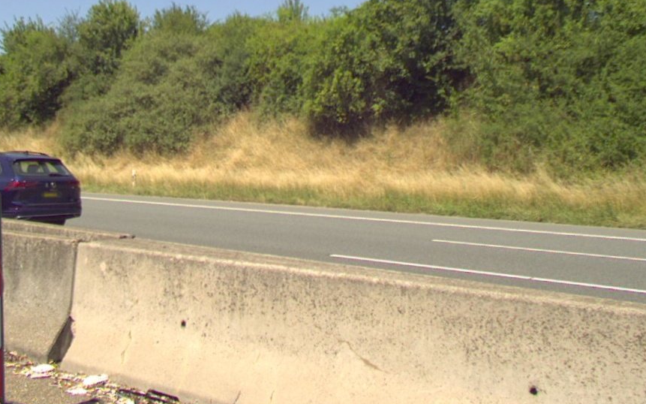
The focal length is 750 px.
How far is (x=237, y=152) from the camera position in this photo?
32673 mm

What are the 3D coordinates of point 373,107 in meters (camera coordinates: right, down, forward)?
(1.93, -3.65, 29.97)

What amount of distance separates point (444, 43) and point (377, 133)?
419 centimetres

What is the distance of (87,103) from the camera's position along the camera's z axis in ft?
131

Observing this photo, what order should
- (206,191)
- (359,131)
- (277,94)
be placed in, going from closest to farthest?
(206,191)
(359,131)
(277,94)

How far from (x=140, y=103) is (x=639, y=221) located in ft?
80.5

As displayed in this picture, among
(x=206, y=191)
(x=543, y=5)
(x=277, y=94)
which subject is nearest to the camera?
(x=206, y=191)

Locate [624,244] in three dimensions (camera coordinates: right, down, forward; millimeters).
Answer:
(5640, 729, 15325)

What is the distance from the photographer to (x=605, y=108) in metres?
23.7

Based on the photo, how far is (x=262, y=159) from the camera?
1226 inches

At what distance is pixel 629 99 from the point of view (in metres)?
22.9

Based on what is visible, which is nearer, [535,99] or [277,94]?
[535,99]

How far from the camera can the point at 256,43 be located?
34.7 meters

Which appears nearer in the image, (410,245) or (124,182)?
(124,182)

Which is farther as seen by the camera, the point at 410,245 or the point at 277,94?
the point at 277,94

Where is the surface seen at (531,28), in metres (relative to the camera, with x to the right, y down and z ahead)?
(7.25, -5.96, 27.22)

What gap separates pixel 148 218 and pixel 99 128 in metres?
28.2

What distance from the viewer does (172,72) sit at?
122 ft

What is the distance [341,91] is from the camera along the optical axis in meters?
30.1

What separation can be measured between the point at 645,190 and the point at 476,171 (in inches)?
211

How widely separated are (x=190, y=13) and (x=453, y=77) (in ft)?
54.5

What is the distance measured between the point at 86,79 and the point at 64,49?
470 cm

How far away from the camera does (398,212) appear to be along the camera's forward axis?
890 inches
